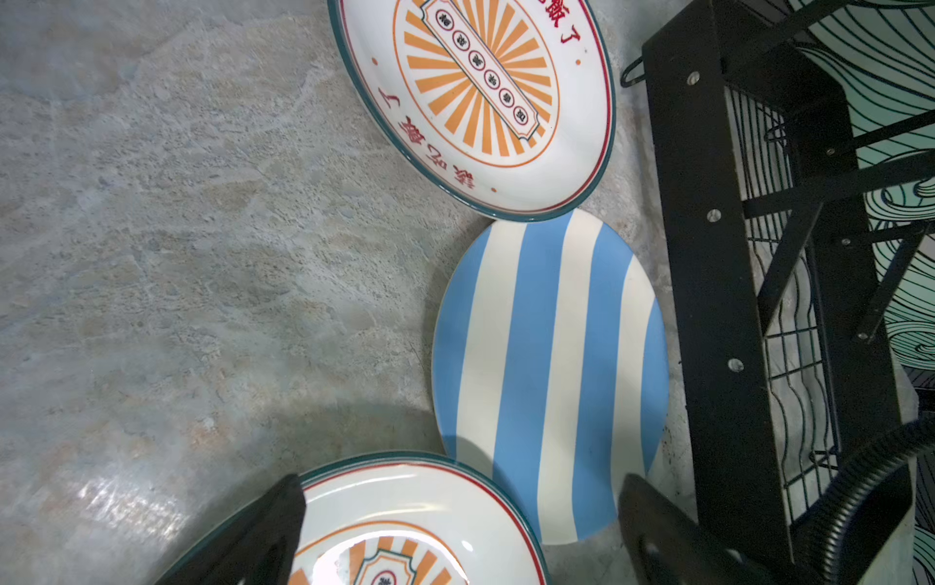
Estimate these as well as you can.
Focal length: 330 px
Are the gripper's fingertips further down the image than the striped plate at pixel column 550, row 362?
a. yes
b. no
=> a.
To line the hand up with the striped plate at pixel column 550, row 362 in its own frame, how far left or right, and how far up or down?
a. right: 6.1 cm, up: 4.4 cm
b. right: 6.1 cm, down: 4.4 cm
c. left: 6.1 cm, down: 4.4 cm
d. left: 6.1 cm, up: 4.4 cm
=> b.
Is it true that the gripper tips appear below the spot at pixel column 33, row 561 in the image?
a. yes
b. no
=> b.
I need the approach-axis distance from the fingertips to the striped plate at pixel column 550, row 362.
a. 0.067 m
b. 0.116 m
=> b.
